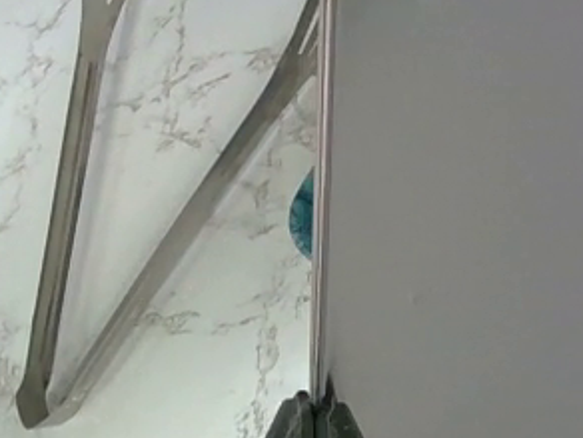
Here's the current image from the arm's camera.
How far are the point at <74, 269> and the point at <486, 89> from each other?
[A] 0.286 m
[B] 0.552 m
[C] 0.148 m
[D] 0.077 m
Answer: [A] 0.286 m
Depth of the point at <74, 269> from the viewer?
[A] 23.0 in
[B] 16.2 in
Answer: [B] 16.2 in
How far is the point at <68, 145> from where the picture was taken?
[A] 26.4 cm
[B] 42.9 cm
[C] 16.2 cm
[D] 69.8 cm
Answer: [B] 42.9 cm
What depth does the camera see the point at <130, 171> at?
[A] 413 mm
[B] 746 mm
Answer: [A] 413 mm
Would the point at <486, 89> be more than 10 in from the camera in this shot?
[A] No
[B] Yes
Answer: [A] No
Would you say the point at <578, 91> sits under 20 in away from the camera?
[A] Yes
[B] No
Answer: [A] Yes
